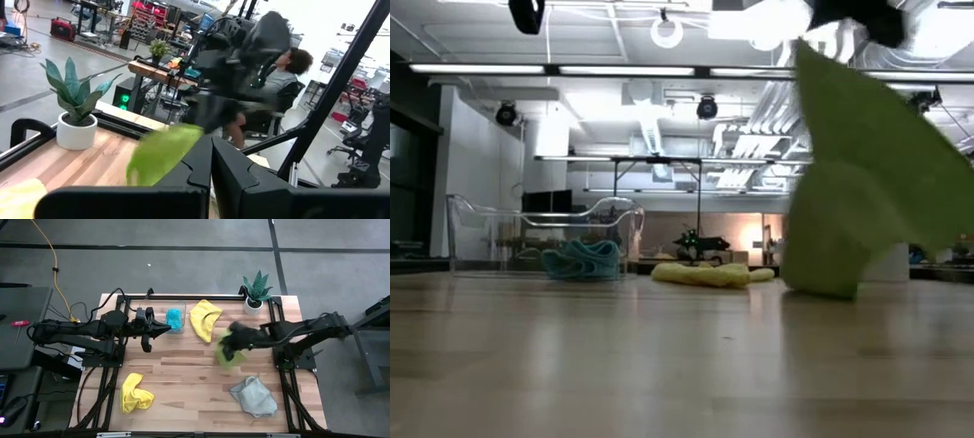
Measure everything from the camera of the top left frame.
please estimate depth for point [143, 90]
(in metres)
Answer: 2.25
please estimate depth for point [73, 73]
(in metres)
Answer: 0.56
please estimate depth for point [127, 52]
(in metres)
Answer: 4.84
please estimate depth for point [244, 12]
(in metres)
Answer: 1.61
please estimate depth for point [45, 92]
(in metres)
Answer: 2.59
